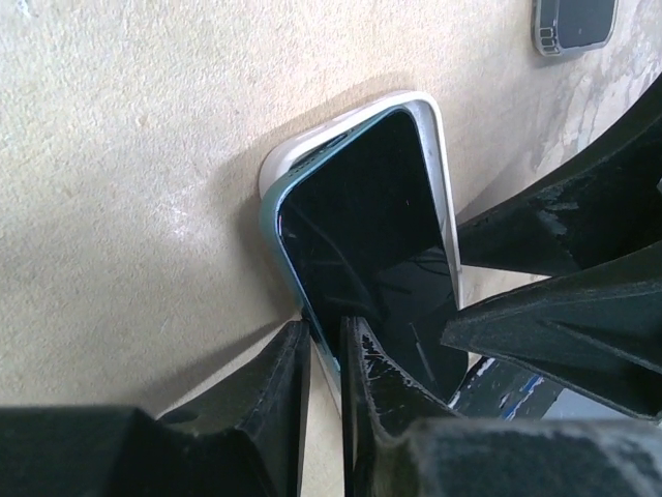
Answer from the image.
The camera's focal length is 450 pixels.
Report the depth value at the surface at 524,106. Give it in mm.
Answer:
approx. 224 mm
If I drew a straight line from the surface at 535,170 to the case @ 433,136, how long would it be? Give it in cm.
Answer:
approx. 11 cm
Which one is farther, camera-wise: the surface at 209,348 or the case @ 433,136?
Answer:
the case @ 433,136
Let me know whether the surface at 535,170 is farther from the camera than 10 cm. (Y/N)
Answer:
Y
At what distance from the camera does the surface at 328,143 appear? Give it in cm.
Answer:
approx. 14 cm
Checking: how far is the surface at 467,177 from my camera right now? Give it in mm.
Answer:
approx. 207 mm
